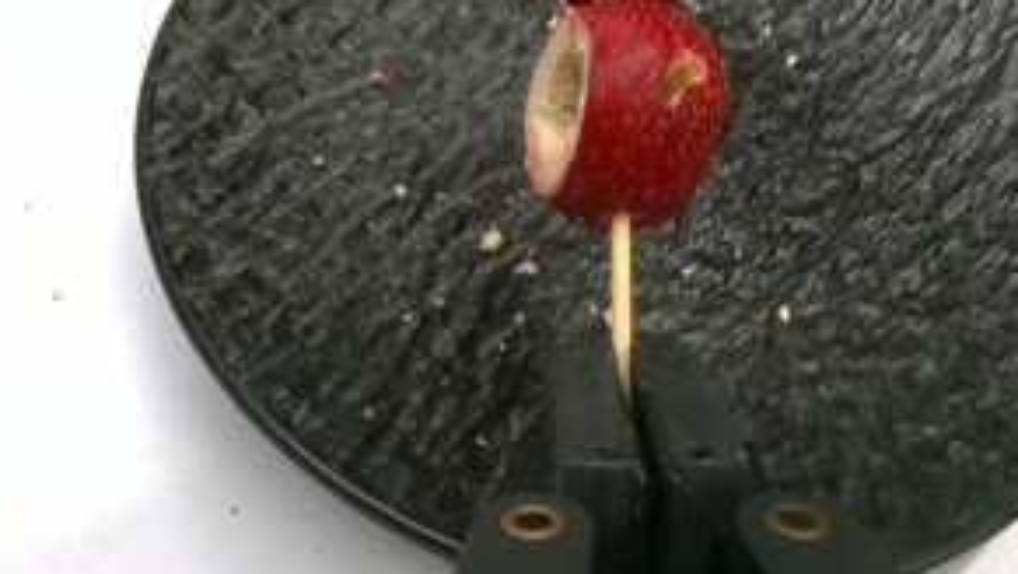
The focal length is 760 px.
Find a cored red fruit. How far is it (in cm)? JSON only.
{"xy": [627, 96], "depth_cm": 8.8}
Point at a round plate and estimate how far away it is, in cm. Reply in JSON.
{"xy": [890, 271], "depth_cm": 16.2}
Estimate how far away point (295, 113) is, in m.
0.157
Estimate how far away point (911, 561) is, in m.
0.122
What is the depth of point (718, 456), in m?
0.077
